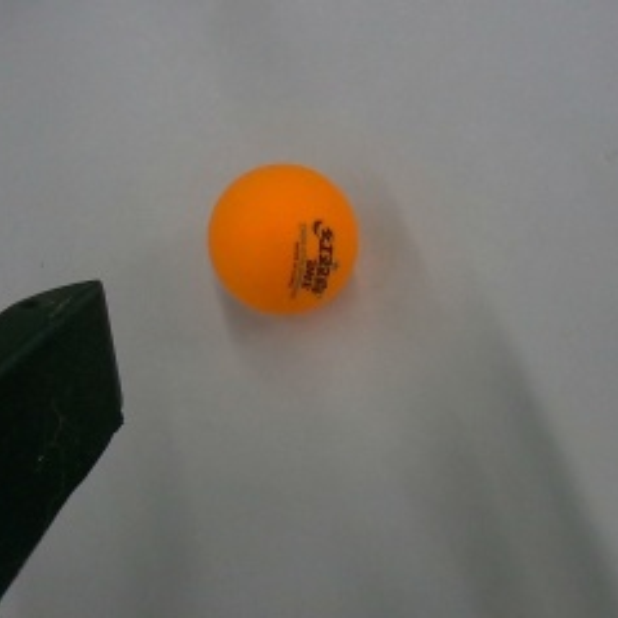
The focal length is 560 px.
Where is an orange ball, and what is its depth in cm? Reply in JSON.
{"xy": [281, 225], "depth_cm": 13.3}
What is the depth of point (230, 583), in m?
0.145
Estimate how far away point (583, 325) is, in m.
0.154
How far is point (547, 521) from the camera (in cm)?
14.0
